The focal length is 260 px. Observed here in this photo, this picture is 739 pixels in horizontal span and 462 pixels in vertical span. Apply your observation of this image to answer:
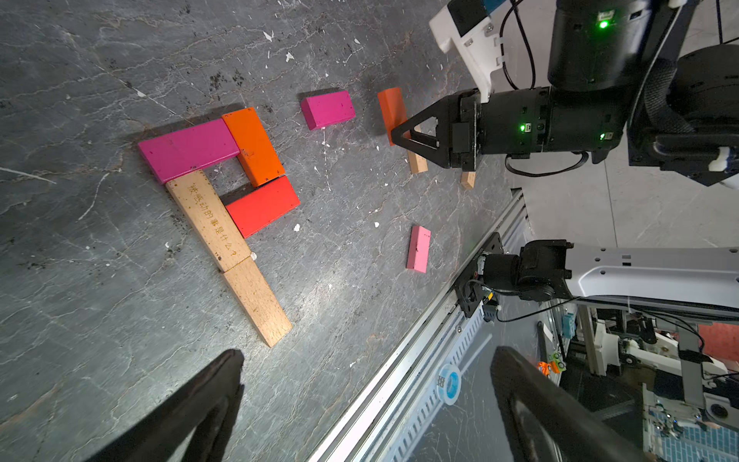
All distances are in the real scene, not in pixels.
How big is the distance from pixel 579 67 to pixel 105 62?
1.095 feet

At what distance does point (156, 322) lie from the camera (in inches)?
7.26

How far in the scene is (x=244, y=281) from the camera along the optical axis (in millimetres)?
211

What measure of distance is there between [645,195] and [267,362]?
0.758 metres

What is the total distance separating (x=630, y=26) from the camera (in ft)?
0.540

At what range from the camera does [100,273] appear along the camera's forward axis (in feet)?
0.550

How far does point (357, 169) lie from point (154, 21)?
0.682 feet

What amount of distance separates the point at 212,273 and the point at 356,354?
0.179 m

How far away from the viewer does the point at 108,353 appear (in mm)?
168

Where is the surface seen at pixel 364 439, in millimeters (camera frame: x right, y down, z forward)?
(-4, 237, 299)

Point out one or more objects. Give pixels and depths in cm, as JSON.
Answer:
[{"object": "magenta brick", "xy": [188, 150], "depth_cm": 19.1}, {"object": "red brick", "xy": [262, 206], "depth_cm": 22.3}, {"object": "orange brick", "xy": [254, 145], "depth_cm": 22.3}, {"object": "floor", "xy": [100, 280], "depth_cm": 16.7}]

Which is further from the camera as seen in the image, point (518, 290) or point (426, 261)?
point (518, 290)

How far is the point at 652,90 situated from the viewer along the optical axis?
18.1cm

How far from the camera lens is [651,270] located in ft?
1.048

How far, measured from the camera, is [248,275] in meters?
0.213

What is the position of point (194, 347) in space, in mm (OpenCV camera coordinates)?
(-133, 91, 198)

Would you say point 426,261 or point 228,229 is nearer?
point 228,229

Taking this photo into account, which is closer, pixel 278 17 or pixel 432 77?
pixel 278 17
